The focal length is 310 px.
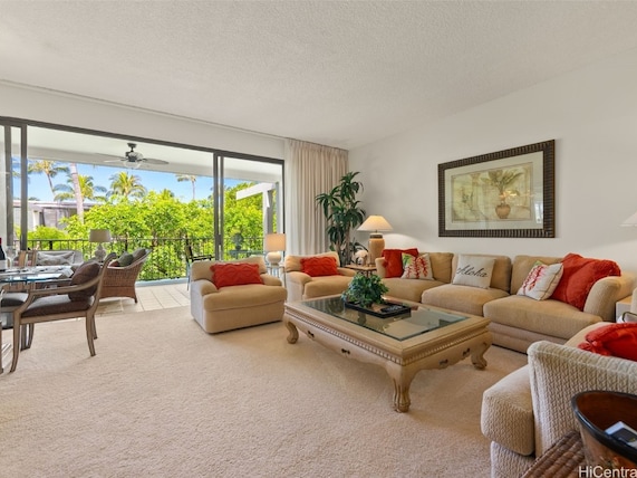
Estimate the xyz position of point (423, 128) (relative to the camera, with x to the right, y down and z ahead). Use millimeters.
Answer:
(1576, -1656, 4634)

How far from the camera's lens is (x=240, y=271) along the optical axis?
368cm

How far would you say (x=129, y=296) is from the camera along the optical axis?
15.1 ft

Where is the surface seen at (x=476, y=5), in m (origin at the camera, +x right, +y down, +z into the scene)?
(1.14, -1.68, 2.22)

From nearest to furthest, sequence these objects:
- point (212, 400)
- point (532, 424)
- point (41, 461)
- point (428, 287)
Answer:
point (532, 424) → point (41, 461) → point (212, 400) → point (428, 287)

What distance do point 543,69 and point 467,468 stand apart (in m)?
3.61

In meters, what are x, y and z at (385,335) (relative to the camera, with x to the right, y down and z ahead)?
(0.44, 0.63, 2.01)

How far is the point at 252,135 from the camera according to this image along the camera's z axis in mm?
5075

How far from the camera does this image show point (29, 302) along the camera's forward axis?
235 cm

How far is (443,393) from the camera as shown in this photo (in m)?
2.04

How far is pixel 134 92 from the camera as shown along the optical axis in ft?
11.5

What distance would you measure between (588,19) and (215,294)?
13.0 ft

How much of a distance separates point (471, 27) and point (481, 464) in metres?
2.95

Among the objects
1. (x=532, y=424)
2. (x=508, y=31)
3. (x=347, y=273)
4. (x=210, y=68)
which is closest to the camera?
(x=532, y=424)

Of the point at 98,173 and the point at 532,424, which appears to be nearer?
the point at 532,424

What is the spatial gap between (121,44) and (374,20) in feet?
7.02

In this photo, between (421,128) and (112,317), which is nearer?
(112,317)

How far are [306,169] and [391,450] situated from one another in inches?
180

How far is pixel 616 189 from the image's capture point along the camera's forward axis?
116 inches

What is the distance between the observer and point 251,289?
3.41 meters

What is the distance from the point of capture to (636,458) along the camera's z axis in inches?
23.4

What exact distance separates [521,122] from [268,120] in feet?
10.5
